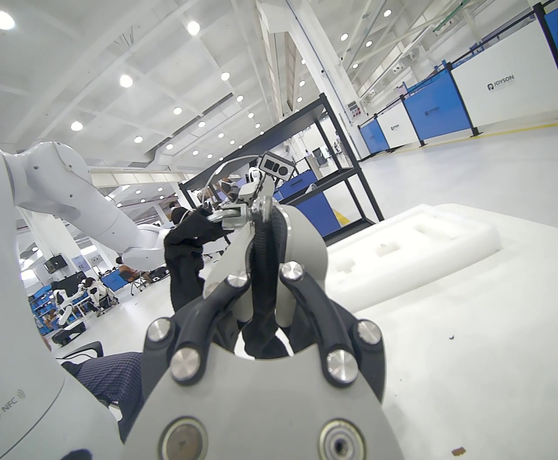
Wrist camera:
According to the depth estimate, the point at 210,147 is 655 cm from the camera.
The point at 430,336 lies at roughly 25 cm from the camera.
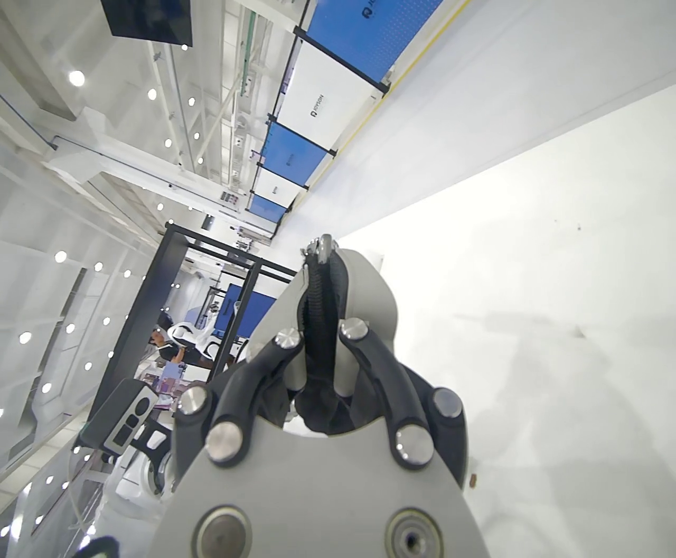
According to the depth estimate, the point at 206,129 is 564 cm from the camera.
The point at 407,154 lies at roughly 190 cm from the camera.
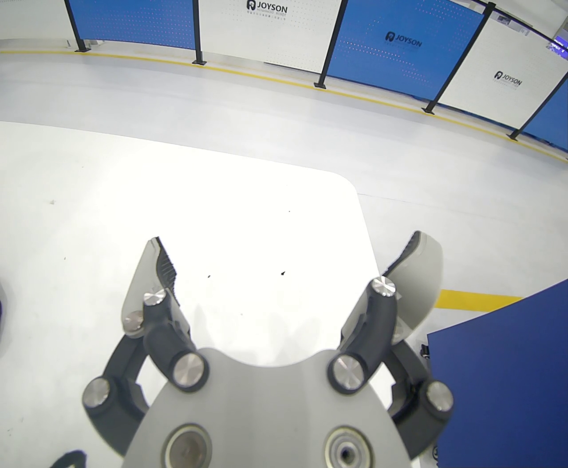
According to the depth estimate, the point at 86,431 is 16 cm from the camera.
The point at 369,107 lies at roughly 230 cm from the camera.
